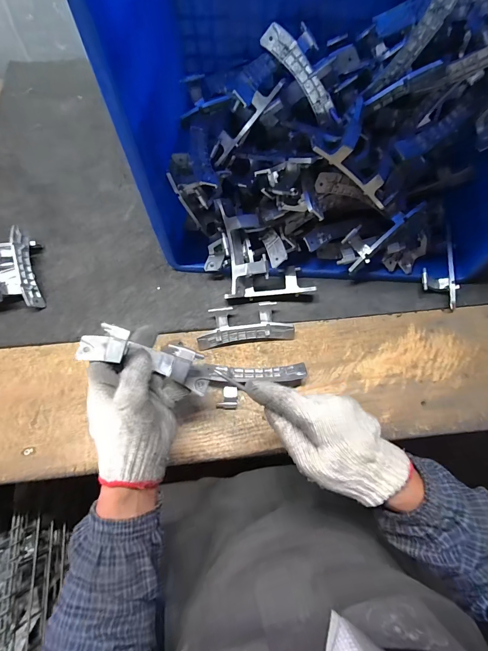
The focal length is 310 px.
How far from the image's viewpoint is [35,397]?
0.478 m

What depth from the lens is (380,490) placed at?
0.293m

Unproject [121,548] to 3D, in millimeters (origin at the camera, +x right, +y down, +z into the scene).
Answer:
(-120, 218, 307)

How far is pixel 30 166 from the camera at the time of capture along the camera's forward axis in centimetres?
69.5

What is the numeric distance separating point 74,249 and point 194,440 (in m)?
0.422

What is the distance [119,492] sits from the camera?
304 mm

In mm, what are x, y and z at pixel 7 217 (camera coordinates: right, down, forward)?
(-468, -213, 621)

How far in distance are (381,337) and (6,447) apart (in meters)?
0.587

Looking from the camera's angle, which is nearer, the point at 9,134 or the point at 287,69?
the point at 287,69

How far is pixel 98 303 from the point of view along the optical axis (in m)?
0.545

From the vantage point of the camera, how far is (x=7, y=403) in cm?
47.4

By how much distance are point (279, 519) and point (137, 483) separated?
25.6cm

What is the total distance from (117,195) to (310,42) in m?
0.445

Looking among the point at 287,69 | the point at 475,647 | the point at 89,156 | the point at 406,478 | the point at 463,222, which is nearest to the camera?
the point at 475,647

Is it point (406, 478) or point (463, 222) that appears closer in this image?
point (406, 478)

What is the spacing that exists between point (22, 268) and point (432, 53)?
0.709 metres

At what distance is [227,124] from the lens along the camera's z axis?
49.0 centimetres

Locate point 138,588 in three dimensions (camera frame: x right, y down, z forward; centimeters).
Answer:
(-10.5, 26.0, 31.0)

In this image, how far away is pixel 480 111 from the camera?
46.5cm

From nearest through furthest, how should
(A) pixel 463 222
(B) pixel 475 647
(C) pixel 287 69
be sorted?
(B) pixel 475 647 < (C) pixel 287 69 < (A) pixel 463 222

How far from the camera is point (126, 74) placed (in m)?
0.322

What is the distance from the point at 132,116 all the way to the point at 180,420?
15.33 inches

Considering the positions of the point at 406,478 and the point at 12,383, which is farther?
the point at 12,383
